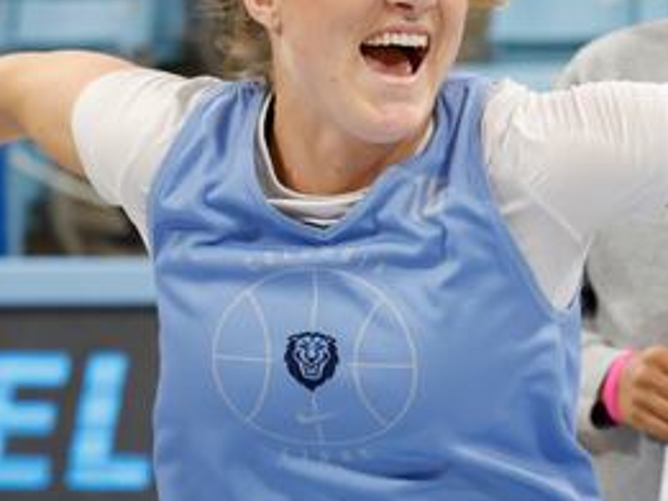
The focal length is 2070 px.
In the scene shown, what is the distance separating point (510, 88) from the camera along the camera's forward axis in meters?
2.28

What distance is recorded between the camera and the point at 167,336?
223 cm

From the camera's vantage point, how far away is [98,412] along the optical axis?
6.20 metres

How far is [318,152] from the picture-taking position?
2309 mm

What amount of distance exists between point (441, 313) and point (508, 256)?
0.09 m

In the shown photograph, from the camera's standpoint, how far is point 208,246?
2.24 metres

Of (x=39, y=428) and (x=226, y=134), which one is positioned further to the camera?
(x=39, y=428)

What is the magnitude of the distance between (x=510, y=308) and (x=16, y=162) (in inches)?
236

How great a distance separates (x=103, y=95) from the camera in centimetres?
238

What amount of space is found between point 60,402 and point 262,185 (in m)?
4.05

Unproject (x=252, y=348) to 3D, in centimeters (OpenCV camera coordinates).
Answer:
(-8, 10, 214)

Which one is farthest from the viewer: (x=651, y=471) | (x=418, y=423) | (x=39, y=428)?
(x=39, y=428)

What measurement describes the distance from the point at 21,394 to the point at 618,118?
4.37 metres

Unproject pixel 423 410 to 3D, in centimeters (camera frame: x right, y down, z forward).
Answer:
(9, 16, 209)

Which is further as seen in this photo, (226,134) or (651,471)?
(651,471)

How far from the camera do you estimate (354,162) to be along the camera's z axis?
2.30 metres

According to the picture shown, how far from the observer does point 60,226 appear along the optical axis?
764 cm

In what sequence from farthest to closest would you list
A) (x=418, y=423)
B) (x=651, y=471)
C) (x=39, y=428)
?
(x=39, y=428) > (x=651, y=471) > (x=418, y=423)

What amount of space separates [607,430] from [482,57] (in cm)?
844

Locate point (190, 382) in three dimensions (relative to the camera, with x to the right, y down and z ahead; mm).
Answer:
(-150, 138, 2190)

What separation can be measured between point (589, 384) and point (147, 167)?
797 mm

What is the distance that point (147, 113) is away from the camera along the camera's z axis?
2.36 m

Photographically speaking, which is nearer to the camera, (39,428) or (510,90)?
(510,90)
